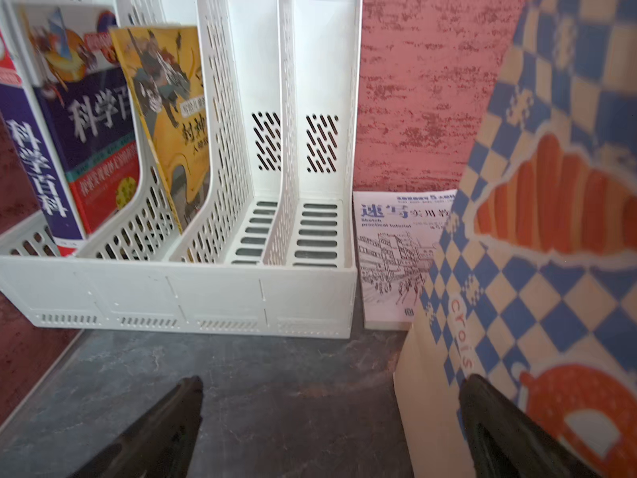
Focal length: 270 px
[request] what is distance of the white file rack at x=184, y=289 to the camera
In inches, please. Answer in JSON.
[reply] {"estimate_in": 9.6}
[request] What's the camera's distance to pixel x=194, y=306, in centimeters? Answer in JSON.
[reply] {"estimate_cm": 25.7}
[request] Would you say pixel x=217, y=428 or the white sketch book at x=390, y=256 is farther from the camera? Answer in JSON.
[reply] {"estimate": "white sketch book at x=390, y=256"}
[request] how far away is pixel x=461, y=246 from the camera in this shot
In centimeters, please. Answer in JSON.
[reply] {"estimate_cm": 13.4}
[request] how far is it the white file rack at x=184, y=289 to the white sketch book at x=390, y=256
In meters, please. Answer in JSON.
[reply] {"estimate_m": 0.243}
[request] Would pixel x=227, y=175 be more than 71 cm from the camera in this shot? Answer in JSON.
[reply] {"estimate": false}
